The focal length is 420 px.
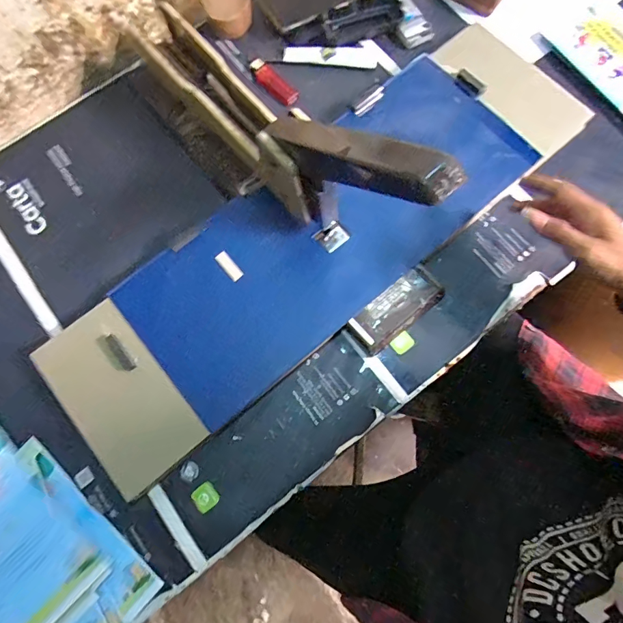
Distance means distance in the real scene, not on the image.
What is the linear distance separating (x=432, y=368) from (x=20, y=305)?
521 millimetres

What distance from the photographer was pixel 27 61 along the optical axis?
0.544 m

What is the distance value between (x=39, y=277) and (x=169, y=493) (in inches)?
12.45

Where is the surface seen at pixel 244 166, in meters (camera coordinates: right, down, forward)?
(-0.080, -0.173, 0.500)

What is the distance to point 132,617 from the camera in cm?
43.2

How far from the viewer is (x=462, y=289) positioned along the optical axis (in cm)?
51.0

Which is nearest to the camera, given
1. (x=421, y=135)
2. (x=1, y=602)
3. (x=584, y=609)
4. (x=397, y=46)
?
(x=584, y=609)

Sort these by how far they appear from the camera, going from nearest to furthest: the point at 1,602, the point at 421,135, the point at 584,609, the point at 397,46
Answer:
the point at 584,609 → the point at 1,602 → the point at 421,135 → the point at 397,46

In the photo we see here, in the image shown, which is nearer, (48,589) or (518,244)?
(48,589)

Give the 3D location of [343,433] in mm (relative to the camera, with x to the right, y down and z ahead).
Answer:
(36, 137, 465)

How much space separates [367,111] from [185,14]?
0.305 meters

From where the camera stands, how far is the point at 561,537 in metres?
0.360

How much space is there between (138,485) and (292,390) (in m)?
0.190

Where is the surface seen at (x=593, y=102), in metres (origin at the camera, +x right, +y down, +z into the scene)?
(0.368, -0.273, 0.542)

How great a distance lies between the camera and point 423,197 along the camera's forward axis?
238 mm

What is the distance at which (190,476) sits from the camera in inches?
18.18

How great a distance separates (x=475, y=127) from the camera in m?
0.534

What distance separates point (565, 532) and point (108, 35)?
2.594 feet

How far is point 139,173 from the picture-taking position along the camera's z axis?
1.820 feet

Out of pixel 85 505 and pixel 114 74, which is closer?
pixel 85 505

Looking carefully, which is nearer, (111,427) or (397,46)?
(111,427)

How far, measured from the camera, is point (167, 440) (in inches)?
18.00

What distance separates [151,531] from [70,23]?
62.9cm
